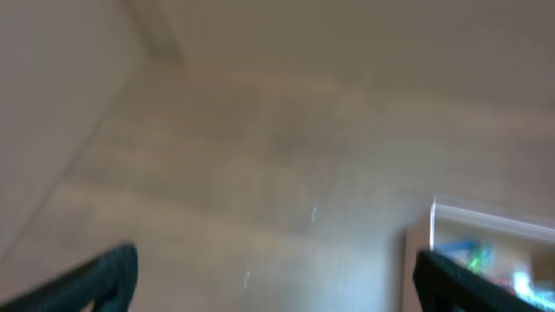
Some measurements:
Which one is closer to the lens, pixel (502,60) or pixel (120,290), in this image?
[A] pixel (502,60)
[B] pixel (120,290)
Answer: B
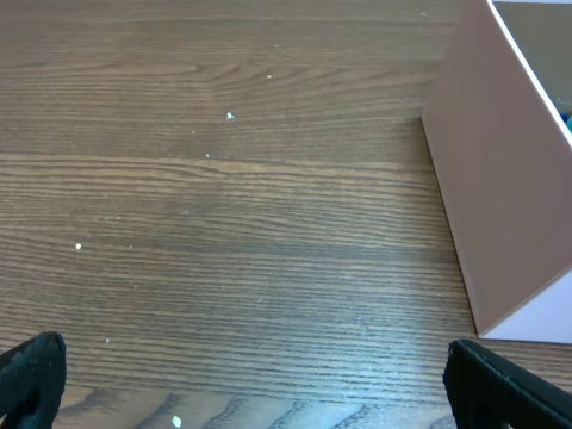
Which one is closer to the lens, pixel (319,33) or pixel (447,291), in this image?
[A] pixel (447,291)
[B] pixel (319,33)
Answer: A
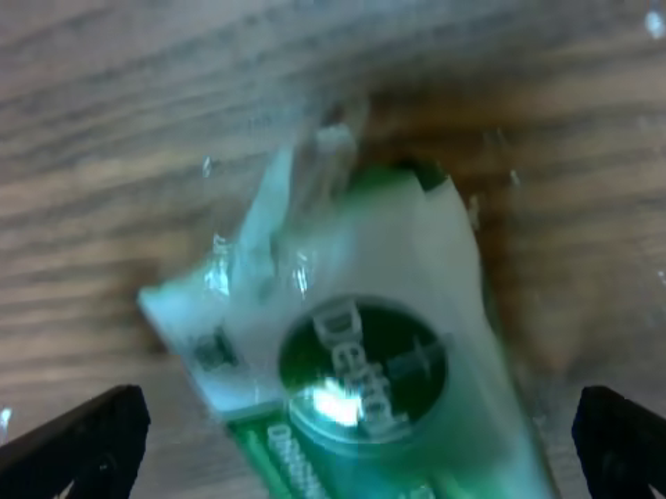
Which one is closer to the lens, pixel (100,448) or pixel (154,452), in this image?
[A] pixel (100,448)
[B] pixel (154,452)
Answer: A
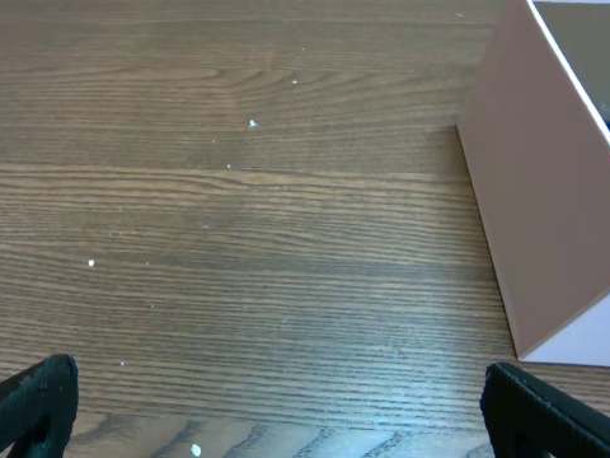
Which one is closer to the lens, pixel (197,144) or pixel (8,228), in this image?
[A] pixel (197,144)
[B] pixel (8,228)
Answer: B
